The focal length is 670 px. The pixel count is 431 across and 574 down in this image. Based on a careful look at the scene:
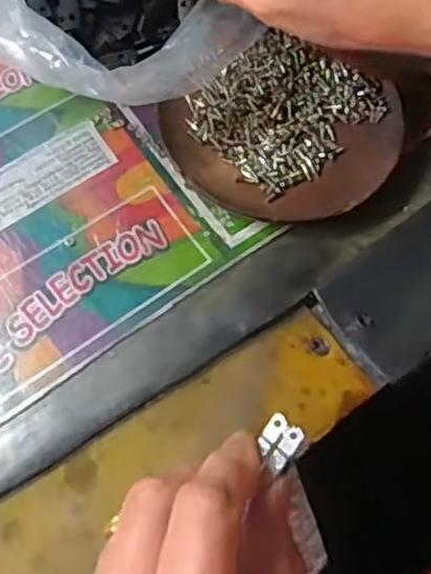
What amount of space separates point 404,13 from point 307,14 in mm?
34

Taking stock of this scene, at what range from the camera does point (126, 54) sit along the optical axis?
0.328 metres

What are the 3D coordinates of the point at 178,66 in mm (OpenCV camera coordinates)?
(-16, -100, 290)

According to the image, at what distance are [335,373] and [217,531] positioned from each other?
11.4 centimetres

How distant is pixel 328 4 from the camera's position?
0.757 ft

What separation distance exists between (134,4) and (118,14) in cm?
1.3

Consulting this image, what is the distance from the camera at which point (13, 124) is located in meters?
0.325

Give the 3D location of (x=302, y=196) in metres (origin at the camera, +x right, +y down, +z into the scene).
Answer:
(0.039, -0.043, 0.313)

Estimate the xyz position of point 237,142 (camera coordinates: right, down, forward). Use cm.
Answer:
(1.0, -7.1, 32.0)

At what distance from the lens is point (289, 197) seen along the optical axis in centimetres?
31.2

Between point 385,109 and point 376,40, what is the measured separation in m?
0.092

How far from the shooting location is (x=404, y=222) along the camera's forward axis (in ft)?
1.076

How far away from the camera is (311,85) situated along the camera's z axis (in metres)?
0.330

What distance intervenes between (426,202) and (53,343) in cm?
18.4

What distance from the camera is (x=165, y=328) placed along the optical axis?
11.60 inches

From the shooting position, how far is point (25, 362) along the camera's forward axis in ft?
0.948

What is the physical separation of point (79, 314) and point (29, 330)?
0.022 m

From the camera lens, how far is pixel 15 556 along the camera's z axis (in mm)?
272
